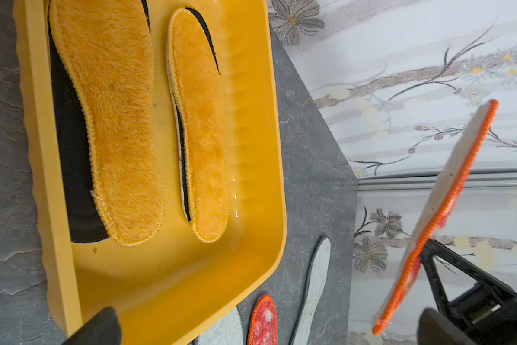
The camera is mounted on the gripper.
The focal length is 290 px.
Query: How much space is there between your fingertips and the black insole located at 87,229? Report lengths in millimeters.
Result: 186 mm
Query: the red mottled insole located at 263,339 relative to the jaws, all three axes please
Report lengths in millimeters.
Result: Left by 13 mm / down by 314 mm / forward by 201 mm
Query: I need the distance from the fingertips to the fluffy orange-yellow insole located at 98,21. Report lengths in millimeters.
Result: 238 mm
